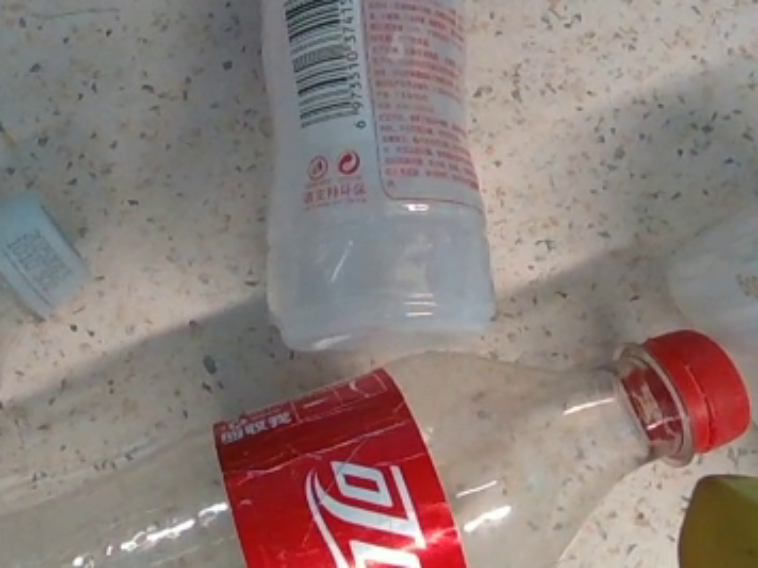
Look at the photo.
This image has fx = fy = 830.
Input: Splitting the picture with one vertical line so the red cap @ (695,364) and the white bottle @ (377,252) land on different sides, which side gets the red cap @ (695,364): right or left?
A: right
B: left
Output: A
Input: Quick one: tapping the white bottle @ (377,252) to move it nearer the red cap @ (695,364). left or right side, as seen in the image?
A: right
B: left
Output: B
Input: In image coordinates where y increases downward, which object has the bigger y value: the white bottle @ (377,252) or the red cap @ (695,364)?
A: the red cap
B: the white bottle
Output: A
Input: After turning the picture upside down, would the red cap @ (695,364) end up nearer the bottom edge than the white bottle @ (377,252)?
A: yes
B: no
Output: B
